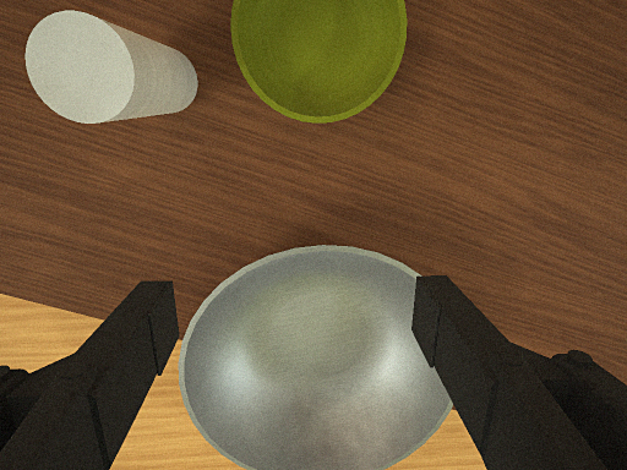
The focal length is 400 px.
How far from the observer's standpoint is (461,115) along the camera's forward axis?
21.9 centimetres

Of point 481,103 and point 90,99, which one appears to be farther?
point 481,103

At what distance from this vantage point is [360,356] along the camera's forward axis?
10.31 inches

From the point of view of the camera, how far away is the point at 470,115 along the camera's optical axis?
21.9 cm

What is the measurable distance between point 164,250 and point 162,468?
0.17m

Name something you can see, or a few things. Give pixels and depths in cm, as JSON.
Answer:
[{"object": "cylinder", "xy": [105, 70], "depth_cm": 12.3}, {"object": "bowl", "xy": [311, 364], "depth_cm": 26.2}]

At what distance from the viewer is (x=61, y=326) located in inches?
9.89

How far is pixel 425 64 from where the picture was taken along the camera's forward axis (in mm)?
210

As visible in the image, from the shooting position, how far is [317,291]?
0.804 ft

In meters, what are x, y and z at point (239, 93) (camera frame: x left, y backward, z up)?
(0.039, -0.210, 0.074)

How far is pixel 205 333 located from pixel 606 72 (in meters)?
0.26

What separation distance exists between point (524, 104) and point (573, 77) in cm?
2.8

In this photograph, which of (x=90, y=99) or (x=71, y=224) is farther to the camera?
(x=71, y=224)

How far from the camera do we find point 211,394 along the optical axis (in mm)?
235

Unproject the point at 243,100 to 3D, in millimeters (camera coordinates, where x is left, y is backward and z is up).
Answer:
(37, -211, 70)

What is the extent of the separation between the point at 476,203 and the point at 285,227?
0.11 m

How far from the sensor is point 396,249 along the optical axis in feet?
0.80

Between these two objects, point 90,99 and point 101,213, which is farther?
point 101,213
